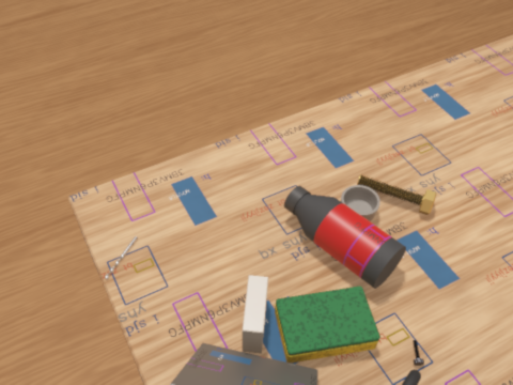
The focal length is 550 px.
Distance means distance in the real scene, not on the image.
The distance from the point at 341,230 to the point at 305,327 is 4.1 in.
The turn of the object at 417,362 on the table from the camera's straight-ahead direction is 1 degree.
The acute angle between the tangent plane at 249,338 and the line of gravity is 0 degrees.
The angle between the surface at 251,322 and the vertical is 90 degrees.
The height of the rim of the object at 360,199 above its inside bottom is 0.7 in.
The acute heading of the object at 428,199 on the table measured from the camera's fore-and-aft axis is 68 degrees.
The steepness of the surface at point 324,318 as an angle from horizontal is 0 degrees.
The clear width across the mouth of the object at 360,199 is 1.4 in.
